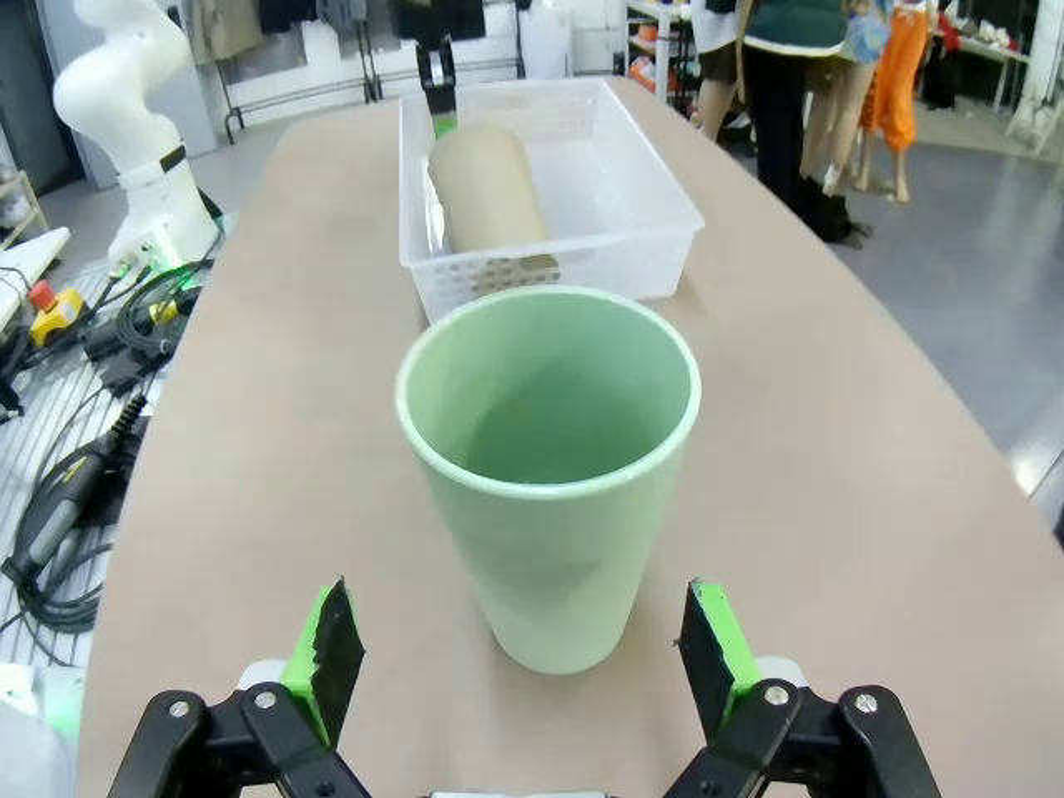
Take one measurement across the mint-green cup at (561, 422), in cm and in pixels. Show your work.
True span ≈ 11.6 cm
Edges: (504, 292), (636, 594)
Span in pixels = sqrt((636 - 504)^2 + (594 - 292)^2) = 330 px
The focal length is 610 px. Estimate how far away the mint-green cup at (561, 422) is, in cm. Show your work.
Distance from the camera = focal length * true span / span in pixels = 610 * 11.6 / 330 = 21.4 cm
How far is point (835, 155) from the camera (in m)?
1.949
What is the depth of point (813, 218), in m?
2.075
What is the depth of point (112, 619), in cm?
28.4
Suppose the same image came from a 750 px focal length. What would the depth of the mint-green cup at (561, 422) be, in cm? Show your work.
Distance from the camera = focal length * true span / span in pixels = 750 * 11.6 / 330 = 26.4 cm
